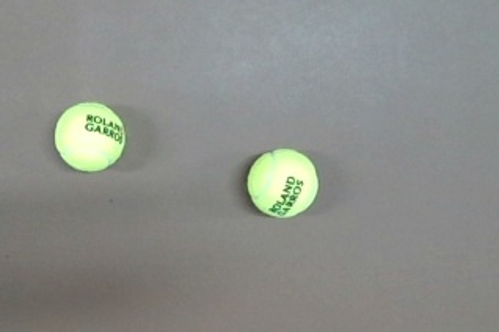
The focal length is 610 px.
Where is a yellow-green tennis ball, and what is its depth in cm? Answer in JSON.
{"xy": [281, 182], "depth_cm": 57.9}
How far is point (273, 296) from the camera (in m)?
0.662
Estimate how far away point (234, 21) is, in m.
0.613
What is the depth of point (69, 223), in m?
0.651
